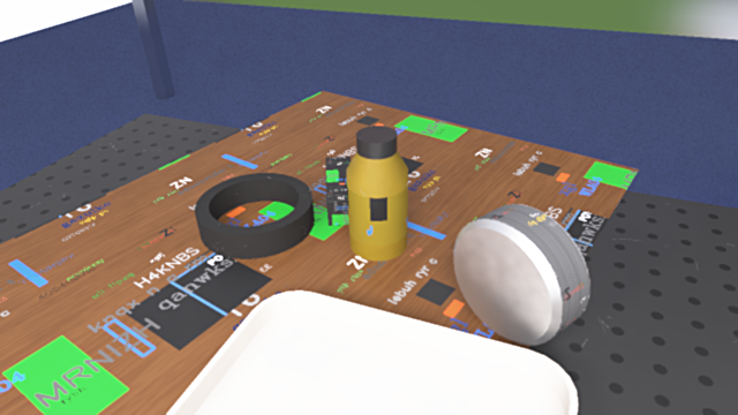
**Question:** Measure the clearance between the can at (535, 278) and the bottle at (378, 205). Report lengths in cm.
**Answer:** 6 cm.

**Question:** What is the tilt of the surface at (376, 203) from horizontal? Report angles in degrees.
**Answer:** 90 degrees.

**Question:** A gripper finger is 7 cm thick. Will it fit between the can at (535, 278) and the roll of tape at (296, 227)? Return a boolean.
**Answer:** True

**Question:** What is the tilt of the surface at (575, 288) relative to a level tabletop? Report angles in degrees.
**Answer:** 70 degrees.

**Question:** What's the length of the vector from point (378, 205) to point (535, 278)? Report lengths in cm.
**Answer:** 13 cm.

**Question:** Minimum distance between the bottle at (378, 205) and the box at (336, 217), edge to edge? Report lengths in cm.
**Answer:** 1 cm.

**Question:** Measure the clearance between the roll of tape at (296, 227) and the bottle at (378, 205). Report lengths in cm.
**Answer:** 4 cm.

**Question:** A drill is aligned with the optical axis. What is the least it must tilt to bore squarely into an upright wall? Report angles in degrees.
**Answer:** 33 degrees.

